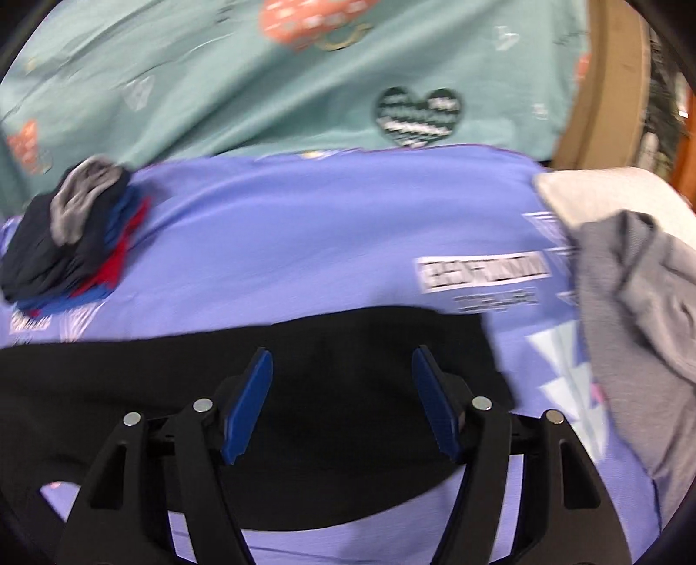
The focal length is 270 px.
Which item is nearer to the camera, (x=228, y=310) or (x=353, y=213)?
(x=228, y=310)

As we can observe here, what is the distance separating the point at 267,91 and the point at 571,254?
463mm

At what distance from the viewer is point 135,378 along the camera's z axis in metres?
0.162

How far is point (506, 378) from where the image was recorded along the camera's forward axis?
0.652 feet

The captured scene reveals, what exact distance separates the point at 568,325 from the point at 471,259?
0.468 ft

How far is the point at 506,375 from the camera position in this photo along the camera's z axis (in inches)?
7.89

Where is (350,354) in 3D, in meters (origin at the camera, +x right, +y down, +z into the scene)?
(0.004, 0.050, 0.188)

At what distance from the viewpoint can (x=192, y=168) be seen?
0.294 m

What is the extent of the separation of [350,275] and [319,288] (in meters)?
0.032

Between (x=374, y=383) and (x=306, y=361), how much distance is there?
0.050 metres

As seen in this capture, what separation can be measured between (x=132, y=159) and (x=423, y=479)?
0.538 metres

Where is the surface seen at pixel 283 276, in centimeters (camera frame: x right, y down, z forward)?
(-5.4, -0.7, 23.6)

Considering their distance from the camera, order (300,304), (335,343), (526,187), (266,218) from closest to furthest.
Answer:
(335,343), (300,304), (266,218), (526,187)

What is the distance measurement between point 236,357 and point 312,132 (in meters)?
0.332

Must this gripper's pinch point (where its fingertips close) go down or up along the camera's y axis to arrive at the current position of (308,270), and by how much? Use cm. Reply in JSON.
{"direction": "up", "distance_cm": 4.9}

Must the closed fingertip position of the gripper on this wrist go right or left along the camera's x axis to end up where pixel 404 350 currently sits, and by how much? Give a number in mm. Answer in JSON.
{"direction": "right", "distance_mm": 45}

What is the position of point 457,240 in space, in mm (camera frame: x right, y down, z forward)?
(126, -49, 277)

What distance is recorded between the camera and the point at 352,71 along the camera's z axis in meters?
0.279

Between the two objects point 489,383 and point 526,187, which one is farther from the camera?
point 526,187

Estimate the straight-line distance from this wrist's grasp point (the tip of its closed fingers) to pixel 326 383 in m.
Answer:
0.058

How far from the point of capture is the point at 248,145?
334mm

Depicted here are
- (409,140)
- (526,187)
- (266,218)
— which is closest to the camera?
(266,218)

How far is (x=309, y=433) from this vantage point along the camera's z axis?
160mm

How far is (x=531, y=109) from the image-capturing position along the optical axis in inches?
12.64

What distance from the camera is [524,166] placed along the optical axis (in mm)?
349

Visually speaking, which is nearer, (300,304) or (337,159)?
(300,304)

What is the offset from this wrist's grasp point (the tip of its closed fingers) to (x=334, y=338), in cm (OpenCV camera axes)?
(-0.8, 0.4, 6.7)
